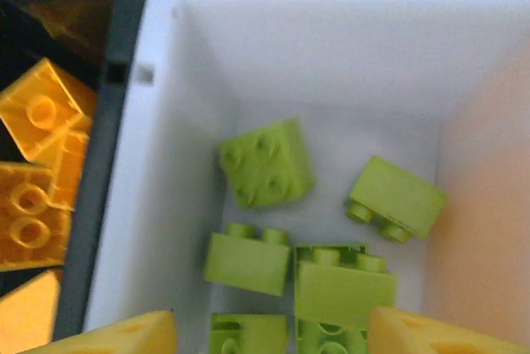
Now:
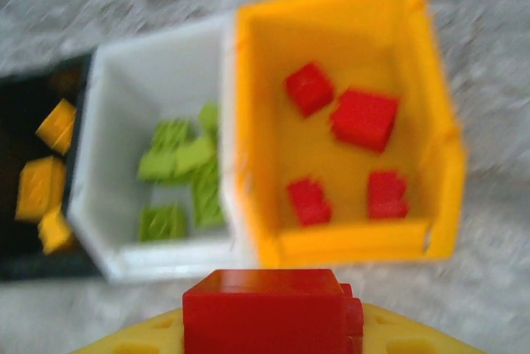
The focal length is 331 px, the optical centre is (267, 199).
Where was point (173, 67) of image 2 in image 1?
[327, 63]
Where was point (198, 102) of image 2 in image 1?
[323, 120]
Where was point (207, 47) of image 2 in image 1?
[446, 55]
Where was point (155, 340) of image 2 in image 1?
on the gripper
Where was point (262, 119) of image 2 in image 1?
out of view
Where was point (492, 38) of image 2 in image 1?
out of view
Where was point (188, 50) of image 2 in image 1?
[396, 47]
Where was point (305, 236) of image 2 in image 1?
out of view
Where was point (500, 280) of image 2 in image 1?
out of view
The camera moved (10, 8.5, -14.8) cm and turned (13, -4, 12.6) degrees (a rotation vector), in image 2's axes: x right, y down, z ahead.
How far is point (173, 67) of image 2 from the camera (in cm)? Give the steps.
Match in image 1: (327, 63)
Lens distortion: small
With the camera's turn undone = (327, 63) rotated by (-13, 4, -12.6) degrees = (325, 132)
Disparity in x = 325 - 173 = 152 px
Pixels from centre = 325 - 267 = 58 px
Depth = (focal length × move right - pixels from centre × move ahead) / disparity = (331 × 10 - 58 × (-14.8)) / 152 = (3310 - (-858.4)) / 152 = 4168.4 / 152 = 27.4 cm
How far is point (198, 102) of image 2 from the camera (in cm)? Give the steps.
Match in image 1: (323, 120)
Lens distortion: small
With the camera's turn undone = (323, 120) rotated by (-13, 4, -12.6) degrees = (335, 183)
Disparity in x = 335 - 198 = 137 px
Pixels from centre = 335 - 267 = 68 px
Depth = (focal length × move right - pixels from centre × move ahead) / disparity = (331 × 10 - 68 × (-14.8)) / 137 = (3310 - (-1006.4)) / 137 = 4316.4 / 137 = 31.5 cm
